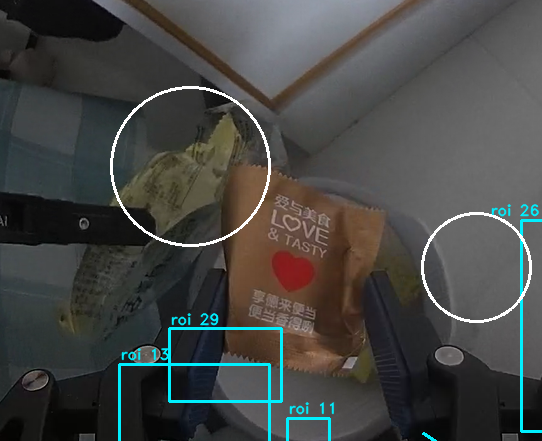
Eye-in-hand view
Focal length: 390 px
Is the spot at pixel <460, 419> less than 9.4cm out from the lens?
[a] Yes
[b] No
a
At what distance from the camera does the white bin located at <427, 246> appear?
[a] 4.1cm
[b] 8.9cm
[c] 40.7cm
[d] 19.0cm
d
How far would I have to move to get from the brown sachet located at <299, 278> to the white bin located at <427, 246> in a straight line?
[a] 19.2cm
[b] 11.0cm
b
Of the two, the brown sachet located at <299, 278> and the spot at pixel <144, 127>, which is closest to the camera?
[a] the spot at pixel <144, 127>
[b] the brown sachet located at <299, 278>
b
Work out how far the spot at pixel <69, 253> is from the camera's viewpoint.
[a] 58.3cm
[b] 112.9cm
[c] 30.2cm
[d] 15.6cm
c
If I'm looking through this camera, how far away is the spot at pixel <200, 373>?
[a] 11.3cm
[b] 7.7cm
b
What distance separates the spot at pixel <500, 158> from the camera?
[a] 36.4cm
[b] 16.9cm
a
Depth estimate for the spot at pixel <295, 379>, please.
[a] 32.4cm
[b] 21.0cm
a
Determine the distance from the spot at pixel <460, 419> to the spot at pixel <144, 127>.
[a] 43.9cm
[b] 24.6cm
a
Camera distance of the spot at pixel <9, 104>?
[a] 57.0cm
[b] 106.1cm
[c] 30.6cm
c
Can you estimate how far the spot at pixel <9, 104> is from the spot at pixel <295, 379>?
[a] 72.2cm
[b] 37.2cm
b
